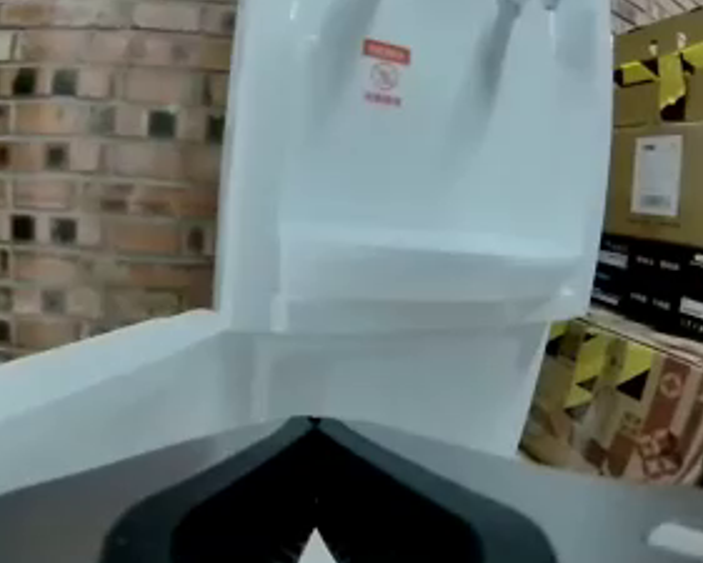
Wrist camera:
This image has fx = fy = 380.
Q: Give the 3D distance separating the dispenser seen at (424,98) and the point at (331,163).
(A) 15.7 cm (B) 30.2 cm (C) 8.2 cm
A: C
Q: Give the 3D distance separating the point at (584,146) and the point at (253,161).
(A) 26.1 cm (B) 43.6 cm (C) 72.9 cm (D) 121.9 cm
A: A
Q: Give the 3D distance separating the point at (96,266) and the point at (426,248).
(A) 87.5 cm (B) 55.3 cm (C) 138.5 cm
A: B
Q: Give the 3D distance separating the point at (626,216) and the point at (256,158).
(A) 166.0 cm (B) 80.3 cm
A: B
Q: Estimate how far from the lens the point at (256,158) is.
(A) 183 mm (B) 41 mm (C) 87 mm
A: A
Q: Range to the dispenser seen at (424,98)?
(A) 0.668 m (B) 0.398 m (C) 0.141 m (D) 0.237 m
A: D
